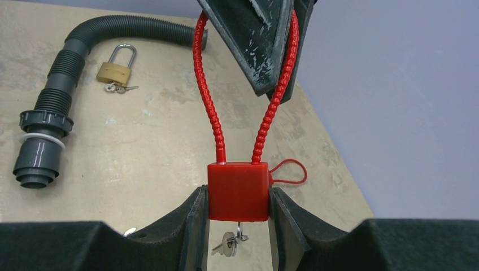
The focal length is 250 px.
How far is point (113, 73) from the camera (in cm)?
51.1
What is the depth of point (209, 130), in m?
0.54
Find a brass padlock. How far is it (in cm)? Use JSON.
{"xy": [113, 73], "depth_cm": 51.1}
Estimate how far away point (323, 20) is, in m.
0.66
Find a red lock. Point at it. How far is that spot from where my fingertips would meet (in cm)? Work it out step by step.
Where the fingertips would meet: at (240, 182), depth: about 14.8 cm
Red lock: at (238, 186), depth: about 13.0 cm
Forward = object depth - fingertip depth = 13.0 - 14.8 = -1.8 cm
Right of the fingertips: about -0.1 cm
Down from the fingertips: about -0.1 cm
Distance = sqrt(forward^2 + right^2 + down^2) = sqrt((-1.8)^2 + (-0.1)^2 + (-0.1)^2) = 1.8 cm
